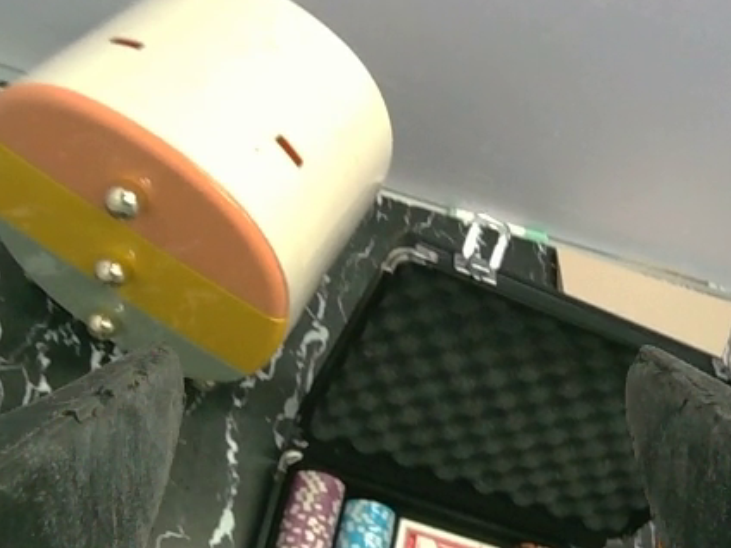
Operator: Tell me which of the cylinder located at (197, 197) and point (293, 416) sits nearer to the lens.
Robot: The cylinder located at (197, 197)
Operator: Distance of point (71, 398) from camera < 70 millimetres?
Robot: No
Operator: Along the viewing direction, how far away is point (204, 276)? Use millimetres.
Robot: 461 millimetres
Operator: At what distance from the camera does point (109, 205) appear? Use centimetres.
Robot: 42.6 centimetres
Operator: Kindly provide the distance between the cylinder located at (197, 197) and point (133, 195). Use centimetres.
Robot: 3.9 centimetres
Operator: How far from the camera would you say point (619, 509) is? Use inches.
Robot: 23.8 inches
